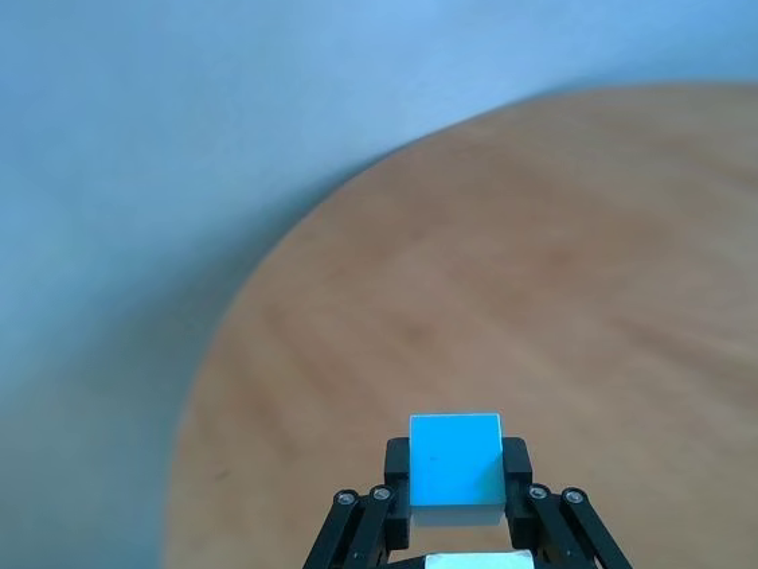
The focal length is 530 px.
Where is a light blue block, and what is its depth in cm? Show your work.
Position in the image: (454, 448)
Opposite edges: (457, 414), (457, 507)
Span in the image = 507 - 414 = 93 px
Real span ≈ 2.8 cm
Distance from the camera = focal length × real span / span in the image = 530 × 2.8 / 93 = 16.0 cm
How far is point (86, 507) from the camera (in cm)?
65.5
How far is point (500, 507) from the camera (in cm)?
15.2
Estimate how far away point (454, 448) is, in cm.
15.9
